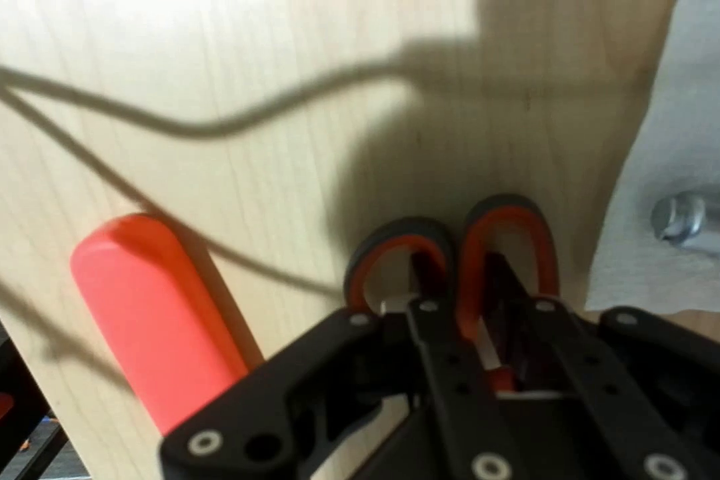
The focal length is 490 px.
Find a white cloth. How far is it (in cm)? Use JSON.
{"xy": [707, 142], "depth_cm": 14.9}
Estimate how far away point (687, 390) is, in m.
0.108
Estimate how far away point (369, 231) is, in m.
0.169
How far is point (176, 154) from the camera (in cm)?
15.7
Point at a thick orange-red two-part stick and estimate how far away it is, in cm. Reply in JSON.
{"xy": [155, 314], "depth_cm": 16.4}
